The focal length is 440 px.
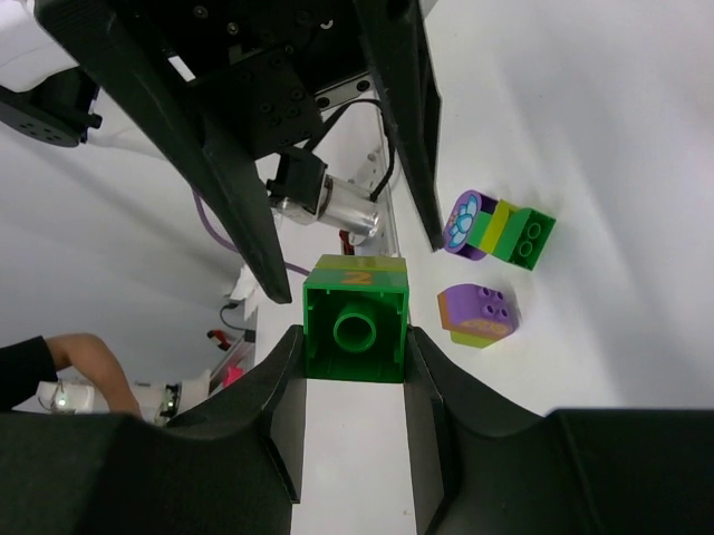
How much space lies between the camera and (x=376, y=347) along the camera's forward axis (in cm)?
14.1

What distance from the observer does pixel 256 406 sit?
0.266 feet

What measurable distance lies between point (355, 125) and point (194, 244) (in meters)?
0.695

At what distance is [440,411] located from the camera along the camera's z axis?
0.270ft

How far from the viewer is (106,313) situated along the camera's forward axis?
56.97 inches

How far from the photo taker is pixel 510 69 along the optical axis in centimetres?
45.3

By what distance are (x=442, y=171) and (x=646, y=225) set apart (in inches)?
10.21

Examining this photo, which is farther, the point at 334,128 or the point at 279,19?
the point at 334,128

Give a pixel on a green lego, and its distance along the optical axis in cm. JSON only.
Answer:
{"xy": [355, 323], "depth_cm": 14.2}

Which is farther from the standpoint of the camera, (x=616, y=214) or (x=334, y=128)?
(x=334, y=128)

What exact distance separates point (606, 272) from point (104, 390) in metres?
1.005

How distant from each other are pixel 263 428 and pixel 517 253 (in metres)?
0.328

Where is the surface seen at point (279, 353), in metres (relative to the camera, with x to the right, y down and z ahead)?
(-0.022, 0.021, 0.115)

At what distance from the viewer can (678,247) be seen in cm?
27.3

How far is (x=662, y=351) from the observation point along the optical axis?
0.267 meters

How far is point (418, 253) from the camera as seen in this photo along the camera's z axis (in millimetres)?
517

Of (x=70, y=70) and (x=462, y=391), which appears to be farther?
(x=70, y=70)

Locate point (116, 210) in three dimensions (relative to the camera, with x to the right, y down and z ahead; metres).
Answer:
(-0.629, -0.159, 1.102)
